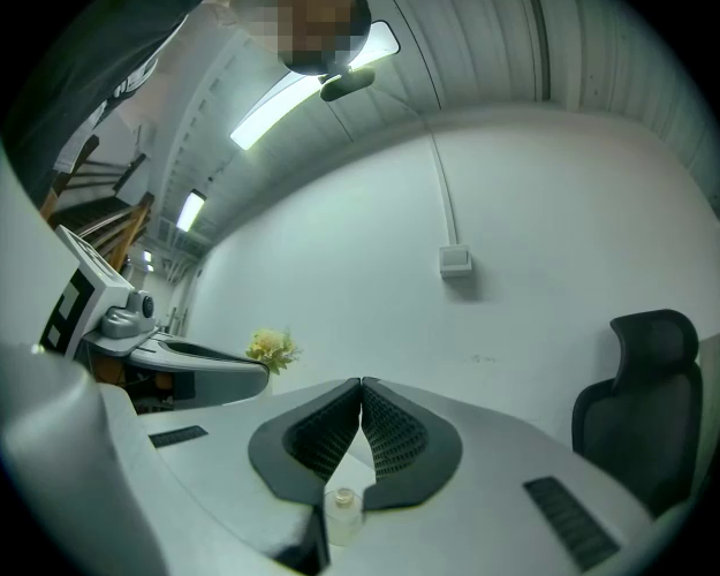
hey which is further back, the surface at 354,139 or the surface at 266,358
the surface at 354,139
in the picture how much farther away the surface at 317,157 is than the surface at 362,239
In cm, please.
75.3 cm
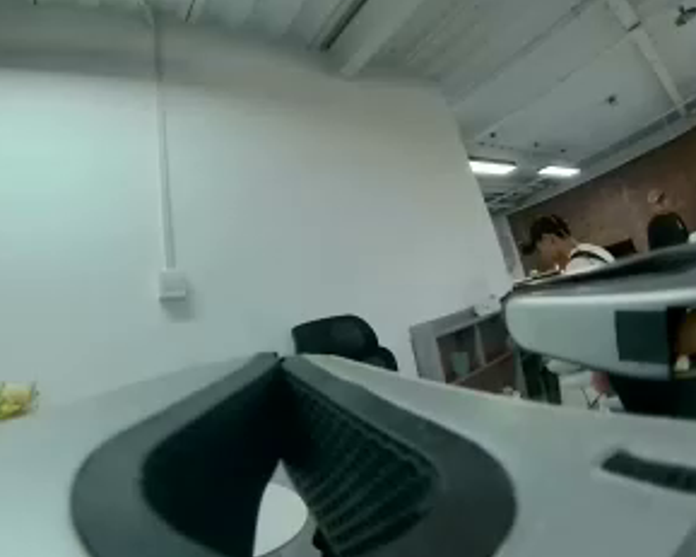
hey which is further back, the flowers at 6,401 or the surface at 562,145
the surface at 562,145
